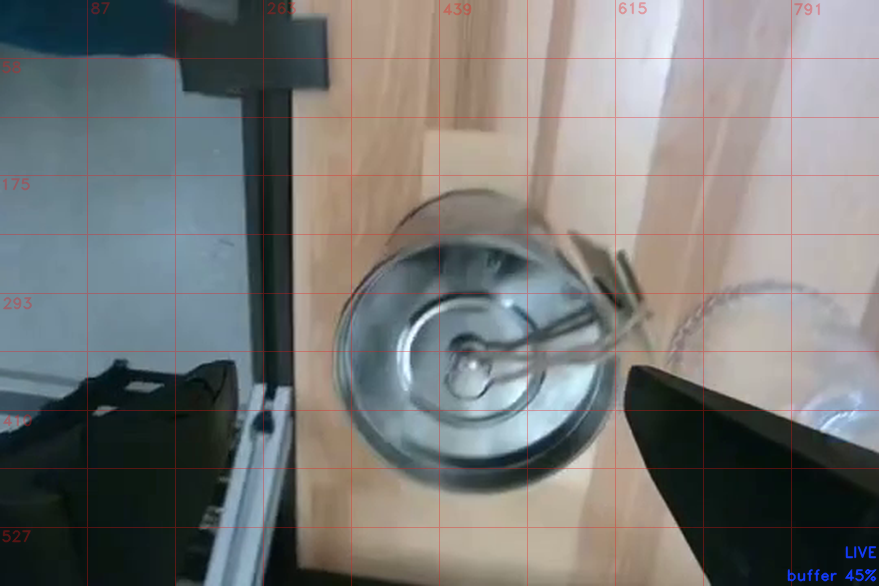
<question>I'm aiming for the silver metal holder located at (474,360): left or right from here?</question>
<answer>Right.</answer>
